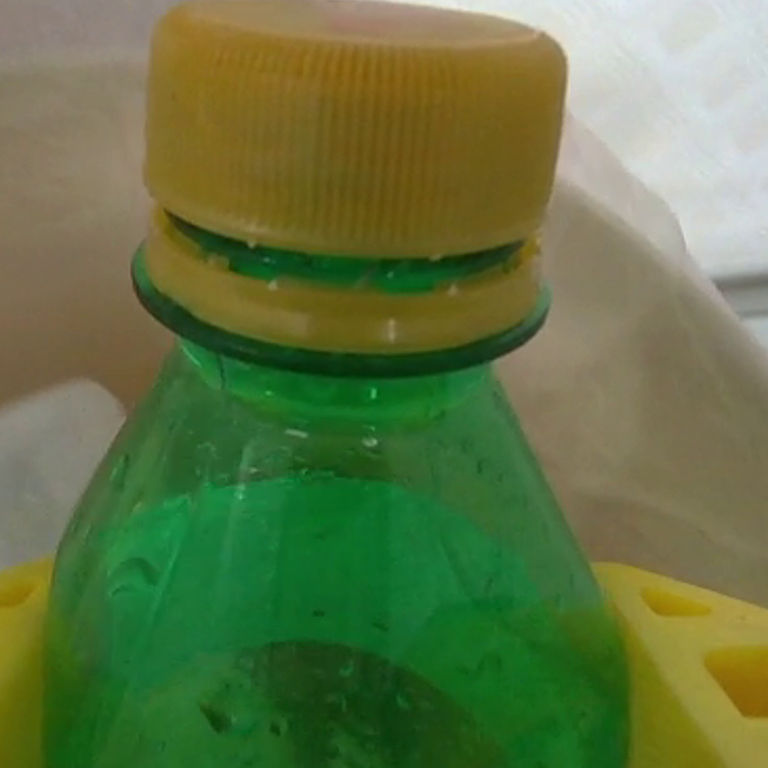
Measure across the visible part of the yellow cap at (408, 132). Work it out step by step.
Actual span ~ 3.4 cm
Edges: (148, 111), (555, 145)
Span in the image = sqrt((555 - 148)**2 + (145 - 111)**2) = 408 px
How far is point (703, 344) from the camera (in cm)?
14.3
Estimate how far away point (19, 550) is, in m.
0.16
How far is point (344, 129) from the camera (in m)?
0.06
